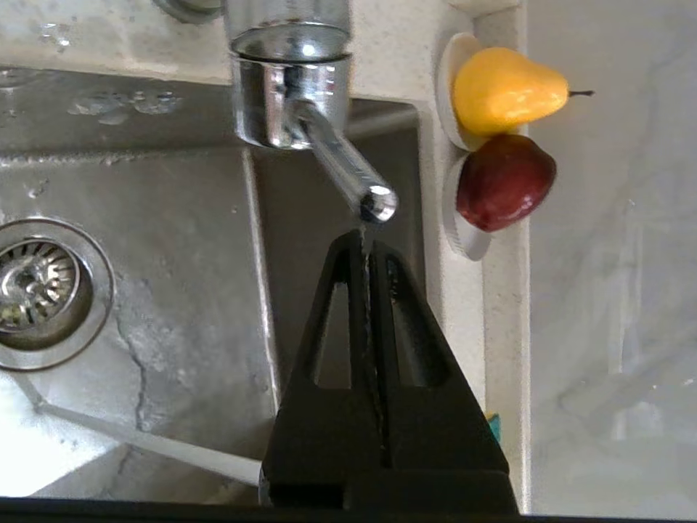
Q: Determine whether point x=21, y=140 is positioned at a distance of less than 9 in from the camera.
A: no
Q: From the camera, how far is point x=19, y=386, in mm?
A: approximately 330 mm
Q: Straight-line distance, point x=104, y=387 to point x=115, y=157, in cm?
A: approximately 19.2 cm
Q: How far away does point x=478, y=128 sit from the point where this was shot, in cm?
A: approximately 41.3 cm
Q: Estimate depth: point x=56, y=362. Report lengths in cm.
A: approximately 35.1 cm
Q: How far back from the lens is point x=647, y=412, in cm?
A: approximately 46.8 cm
